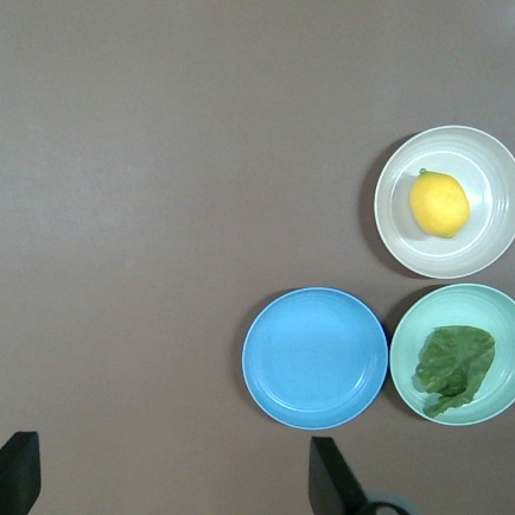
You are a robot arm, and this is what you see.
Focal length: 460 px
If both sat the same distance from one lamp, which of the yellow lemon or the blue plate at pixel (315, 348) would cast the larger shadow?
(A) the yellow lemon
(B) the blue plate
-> (B) the blue plate
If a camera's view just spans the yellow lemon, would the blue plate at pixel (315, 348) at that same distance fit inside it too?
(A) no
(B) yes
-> (A) no
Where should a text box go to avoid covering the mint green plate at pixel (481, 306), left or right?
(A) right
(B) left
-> (B) left
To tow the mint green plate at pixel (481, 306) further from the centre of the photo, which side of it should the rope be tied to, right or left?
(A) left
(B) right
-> (B) right
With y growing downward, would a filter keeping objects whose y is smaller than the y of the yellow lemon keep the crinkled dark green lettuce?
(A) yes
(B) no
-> (B) no
